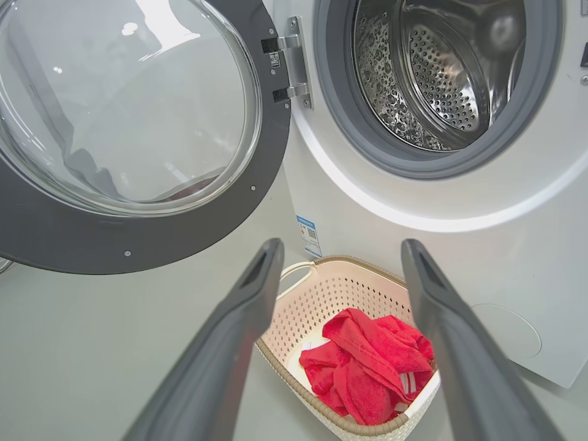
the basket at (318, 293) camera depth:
60.7 cm
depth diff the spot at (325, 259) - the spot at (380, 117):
12.0 cm
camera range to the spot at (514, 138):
31.2 cm
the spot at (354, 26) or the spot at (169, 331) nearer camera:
The spot at (354, 26)
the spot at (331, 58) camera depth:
44.7 cm
